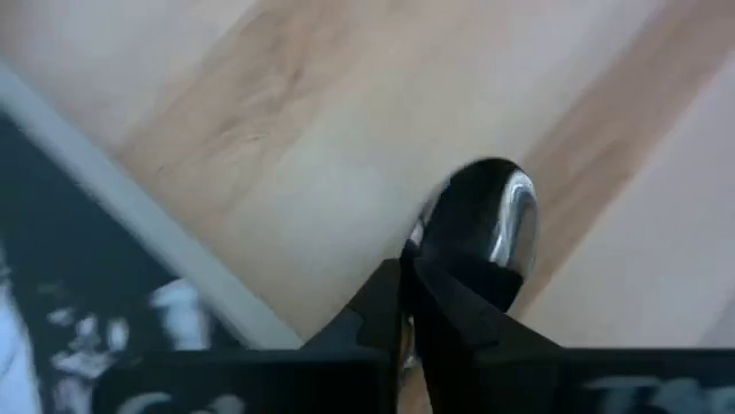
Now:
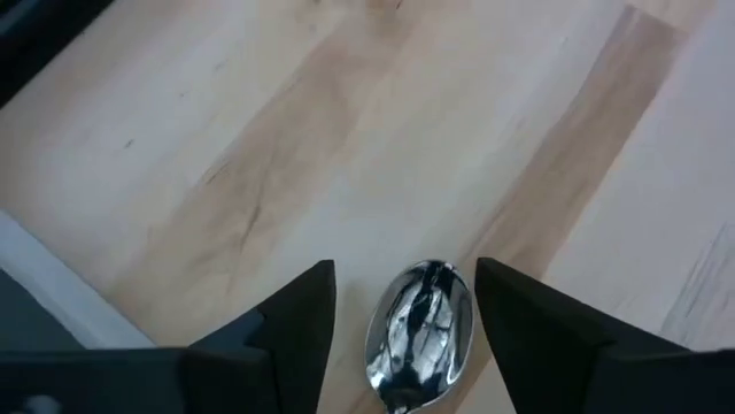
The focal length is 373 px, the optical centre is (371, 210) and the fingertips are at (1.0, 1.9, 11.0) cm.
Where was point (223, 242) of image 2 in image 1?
[253, 106]
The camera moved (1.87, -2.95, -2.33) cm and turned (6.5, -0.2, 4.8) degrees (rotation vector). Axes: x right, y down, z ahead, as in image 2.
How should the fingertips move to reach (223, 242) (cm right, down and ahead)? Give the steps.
In image 1: (253, 106)
Lens distortion: small
Without the rotation = (253, 106) rotated by (-6.5, 0.2, -4.8) degrees = (251, 160)
Shift in y = 160 - 242 = -82 px
Pixels from centre = 160 - 210 = -50 px
Depth = (focal length * move down - pixels from centre * move ahead) / shift = (373 * (-2.95) - (-50) * (-2.33)) / (-82) = (-1100.35 - 116.5) / (-82) = -1216.85 / (-82) = 14.8 cm
Right of the camera = (x - centre x) * depth / focal length = (223 - 371) * 14.8 / 373 = -5.9 cm
Down from the camera = (y - centre y) * depth / focal length = (242 - 210) * 14.8 / 373 = 1.3 cm
Offset = (right, down, depth) - fingertips = (-5.9, 1.3, 14.8) - (1.0, 1.9, 11.0) = (-6.9, -0.6, 3.8) cm
Would closing now pinch that exact spot? no
